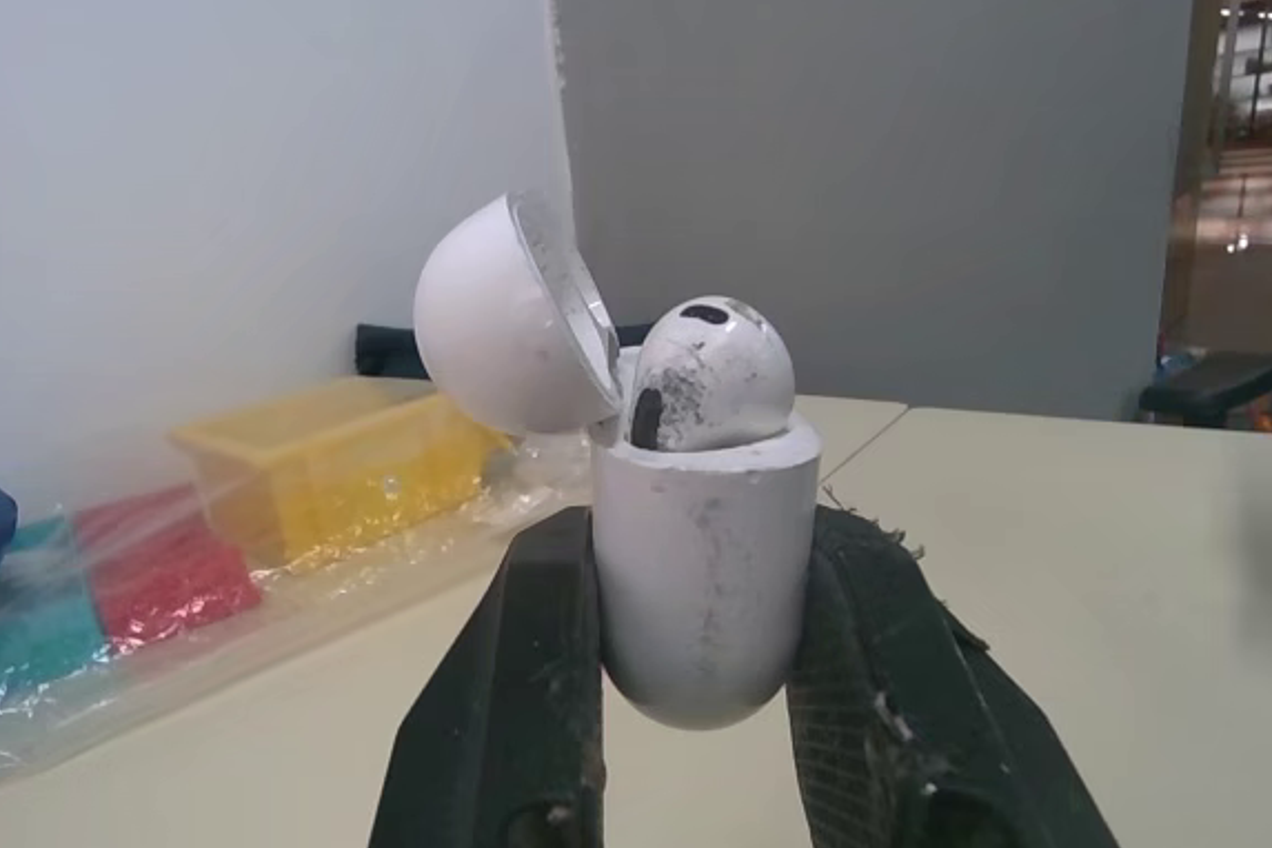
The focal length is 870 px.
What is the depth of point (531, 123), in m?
0.84
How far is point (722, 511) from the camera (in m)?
0.07
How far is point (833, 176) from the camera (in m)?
0.84
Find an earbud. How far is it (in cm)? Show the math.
Location: (715, 389)
Endpoints: (636, 374), (793, 374)
Apparent span = 793 - 636 = 157 px
Actual span ≈ 1.4 cm
Depth = focal length * actual span / apparent span = 870 * 1.4 / 157 = 7.8 cm
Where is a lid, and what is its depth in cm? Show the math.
Location: (518, 345)
Endpoints: (460, 226), (561, 428)
Apparent span = sqrt((561 - 460)^2 + (428 - 226)^2) = 226 px
Actual span ≈ 1.9 cm
Depth = focal length * actual span / apparent span = 870 * 1.9 / 226 = 7.3 cm
